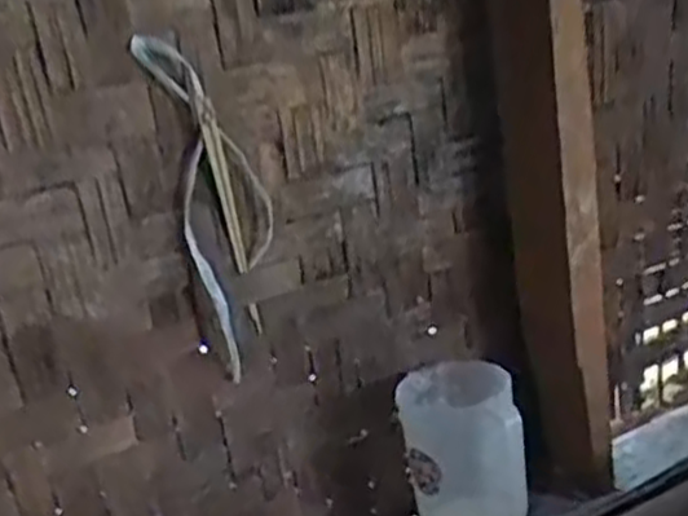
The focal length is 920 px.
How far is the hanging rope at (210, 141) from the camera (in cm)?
72.8
